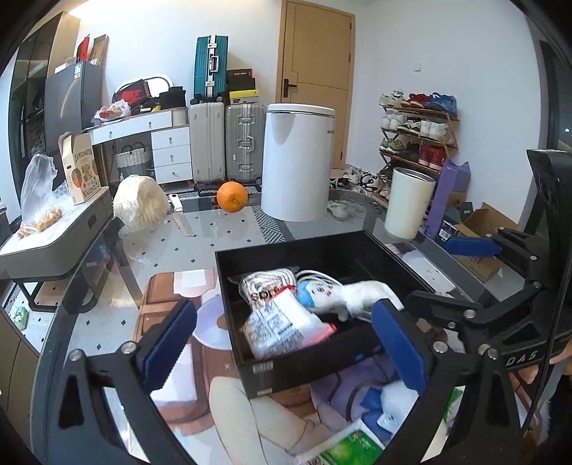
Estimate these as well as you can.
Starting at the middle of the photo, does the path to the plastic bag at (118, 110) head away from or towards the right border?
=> away from
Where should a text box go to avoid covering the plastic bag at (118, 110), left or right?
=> right
